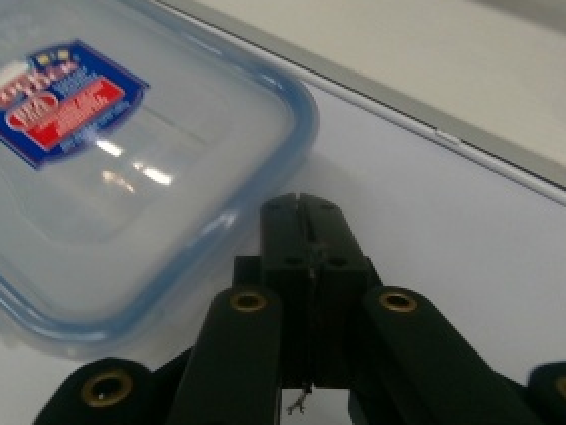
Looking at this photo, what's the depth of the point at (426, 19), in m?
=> 0.199 m
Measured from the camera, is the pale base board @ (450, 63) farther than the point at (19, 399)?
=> yes
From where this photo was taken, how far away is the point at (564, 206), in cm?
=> 17.0 cm
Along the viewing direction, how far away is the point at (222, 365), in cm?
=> 5.7 cm
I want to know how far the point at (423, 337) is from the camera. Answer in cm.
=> 6.5 cm
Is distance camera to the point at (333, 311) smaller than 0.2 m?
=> yes
